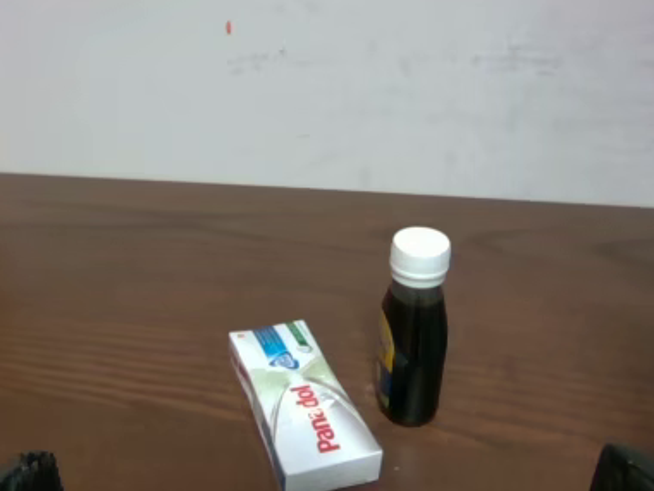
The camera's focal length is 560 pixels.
[INFO] true width of the white Panadol box: 4.9cm
